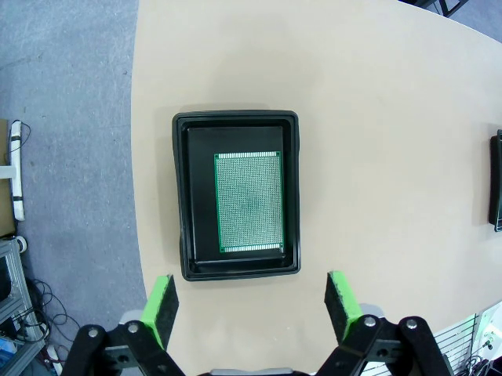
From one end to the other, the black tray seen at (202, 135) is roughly 19.0 cm.
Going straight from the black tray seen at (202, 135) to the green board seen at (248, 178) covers 7.4 cm.
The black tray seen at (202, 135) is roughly 13.4 cm across.
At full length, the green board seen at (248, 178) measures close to 11.8 cm.
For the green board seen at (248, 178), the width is 7.9 cm.
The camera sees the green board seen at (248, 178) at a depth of 33.6 cm.
